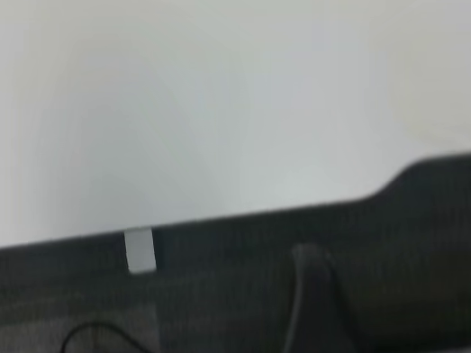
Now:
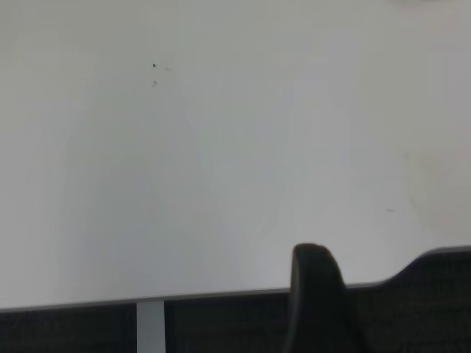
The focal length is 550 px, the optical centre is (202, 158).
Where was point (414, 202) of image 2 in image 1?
[400, 112]
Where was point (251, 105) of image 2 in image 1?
[225, 15]
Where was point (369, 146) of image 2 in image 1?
[353, 54]
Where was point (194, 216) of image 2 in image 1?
[171, 143]
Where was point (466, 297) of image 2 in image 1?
[442, 177]
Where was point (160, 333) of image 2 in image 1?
[148, 232]
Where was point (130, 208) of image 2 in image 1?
[102, 138]
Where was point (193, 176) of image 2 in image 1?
[167, 100]
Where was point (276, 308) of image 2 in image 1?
hidden
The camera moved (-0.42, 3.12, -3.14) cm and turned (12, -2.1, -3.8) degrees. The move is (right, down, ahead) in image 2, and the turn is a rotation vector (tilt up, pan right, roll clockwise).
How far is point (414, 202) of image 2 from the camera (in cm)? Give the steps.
Match in image 1: (400, 112)
Lens distortion: small
Without the rotation = (400, 112) rotated by (-12, 2.1, 3.8) degrees = (423, 242)
Shift in y = 242 - 202 = 40 px
Pixels from centre = 242 - 158 = 84 px
Depth = (focal length * move down - pixels from centre * move ahead) / shift = (550 * 3.12 - 84 * (-3.14)) / 40 = (1716 - (-263.76)) / 40 = 1979.76 / 40 = 49.5 cm
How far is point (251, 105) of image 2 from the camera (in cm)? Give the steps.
Match in image 1: (225, 15)
Lens distortion: small
Without the rotation = (225, 15) rotated by (-12, 2.1, 3.8) degrees = (250, 135)
Shift in y = 135 - 105 = 30 px
Pixels from centre = 135 - 158 = -23 px
Depth = (focal length * move down - pixels from centre * move ahead) / shift = (550 * 3.12 - (-23) * (-3.14)) / 30 = (1716 - 72.22) / 30 = 1643.78 / 30 = 54.8 cm
